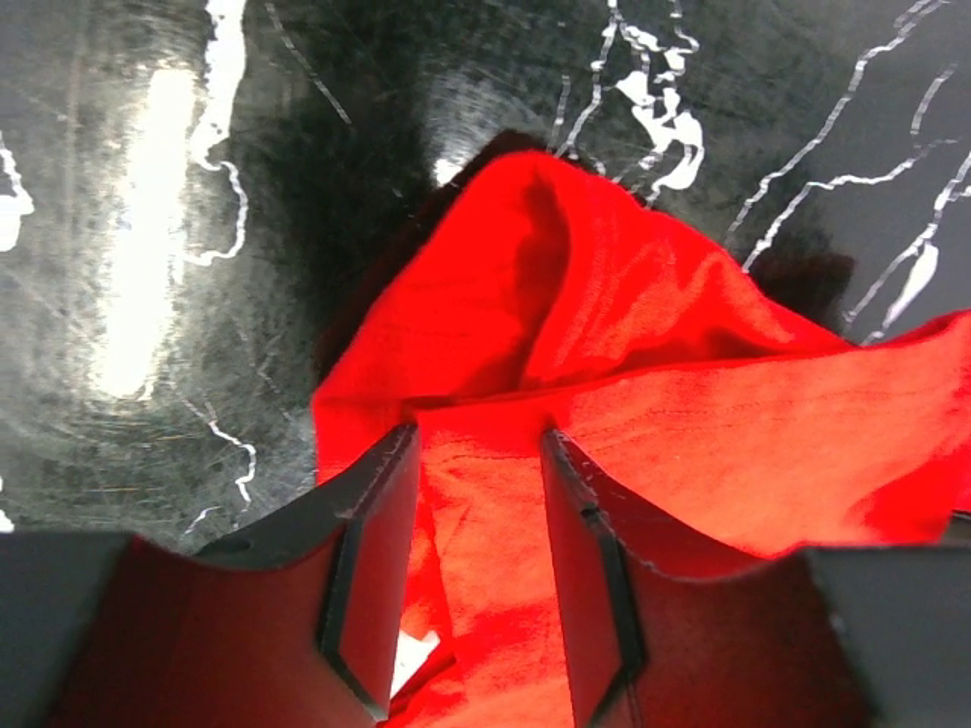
**Question:** Measure the sideways offset of the red cloth at (557, 304) from the jaws. [cm]
**Answer:** Right by 1.7 cm

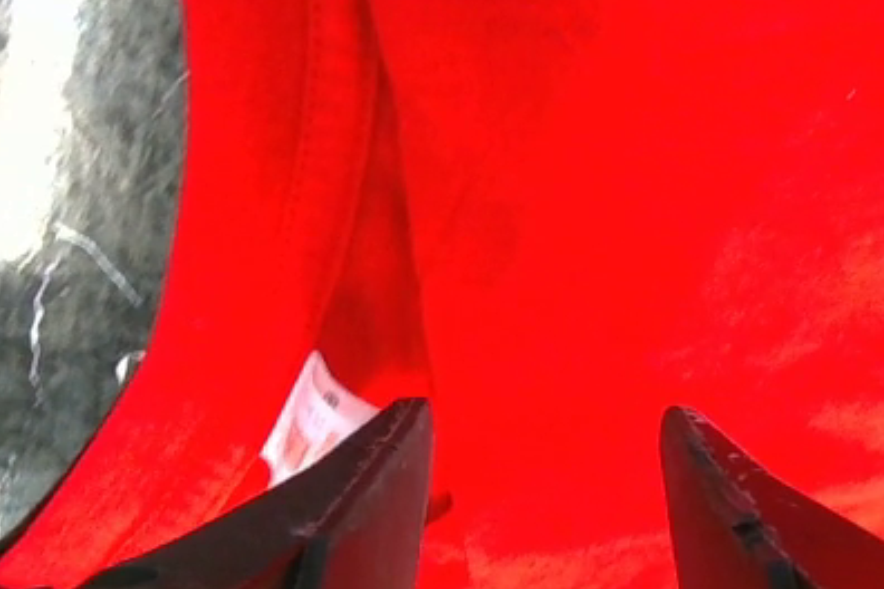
**Question:** Measure the sideways offset of the red cloth at (601, 119) from the jaws. [cm]
**Answer:** Right by 0.8 cm

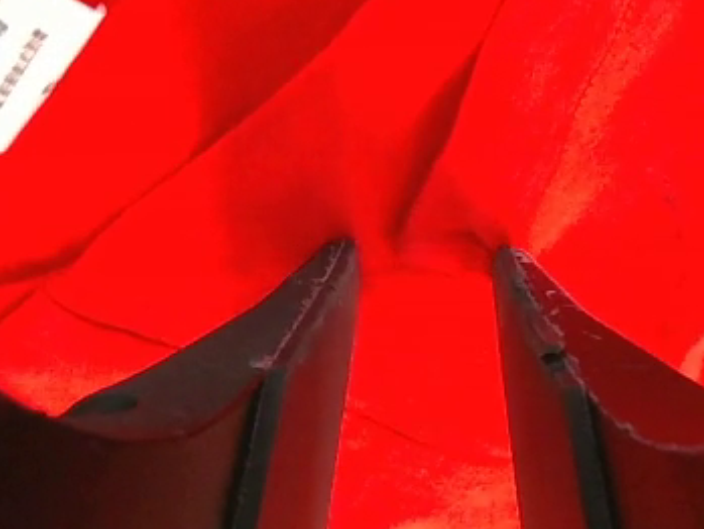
**Question:** Measure the sideways offset of the white label at (21, 33) from the jaws. [cm]
**Answer:** Left by 5.3 cm

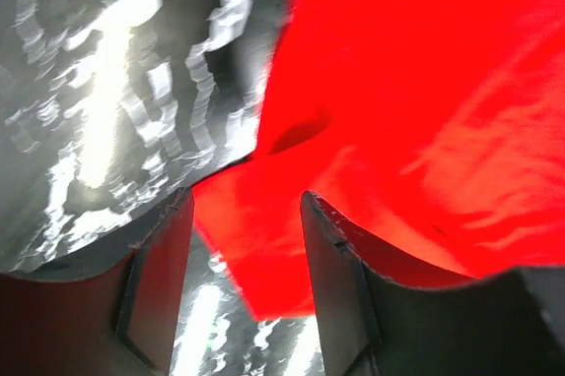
**Question:** Measure the sideways offset of the red cloth at (415, 102) from the jaws. [cm]
**Answer:** Right by 10.1 cm

